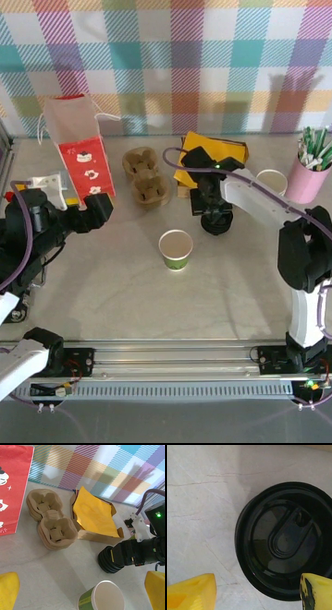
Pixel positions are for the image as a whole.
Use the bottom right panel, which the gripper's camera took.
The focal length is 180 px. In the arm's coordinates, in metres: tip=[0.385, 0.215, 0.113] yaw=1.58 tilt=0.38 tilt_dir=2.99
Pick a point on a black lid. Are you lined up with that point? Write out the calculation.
Black lid: pixel (291, 540)
Spot straight below the gripper: (253, 552)
Offset right in the image ≈ 0.036 m
Offset up in the image ≈ 0.006 m
Image right, in the arm's axes = (cos(yaw), sin(yaw)) = (cos(1.58), sin(1.58)) = (-0.009, 1.000)
Image up, in the arm's axes = (-sin(yaw), cos(yaw)) = (-1.000, -0.009)
Move = offset right · image right + offset up · image up = 0.036 · (-0.009, 1.000) + 0.006 · (-1.000, -0.009) = (-0.006, 0.036) m
New position = tip + move = (0.385, 0.215) + (-0.006, 0.036) = (0.379, 0.251) m
Length of the move = √((-0.006)² + 0.036²) = 0.036 m
Lined up (within 0.02 m)? 0.036 ≥ 0.02, so no
